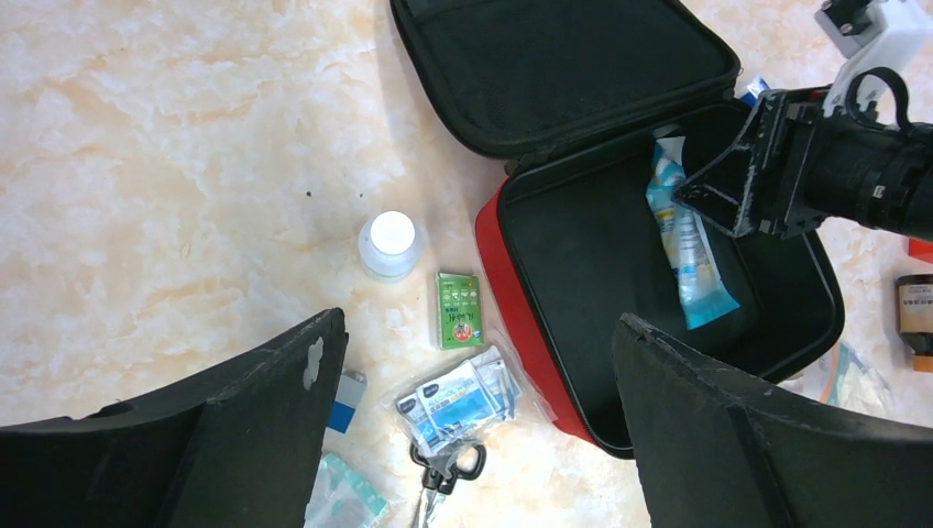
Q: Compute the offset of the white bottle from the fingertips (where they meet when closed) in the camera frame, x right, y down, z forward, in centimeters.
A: (-5.4, -3.7, 15.8)
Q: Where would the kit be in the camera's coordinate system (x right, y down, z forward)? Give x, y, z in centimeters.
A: (6.6, -14.7, 37.4)
